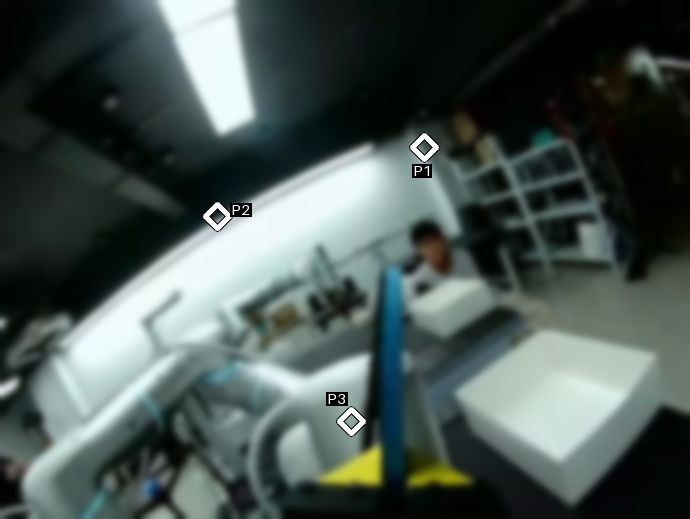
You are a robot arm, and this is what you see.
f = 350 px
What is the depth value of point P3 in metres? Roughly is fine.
0.2 m
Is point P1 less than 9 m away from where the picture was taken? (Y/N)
Y
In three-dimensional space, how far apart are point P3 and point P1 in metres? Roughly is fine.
5.2 m
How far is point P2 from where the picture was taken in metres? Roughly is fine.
4.6 m
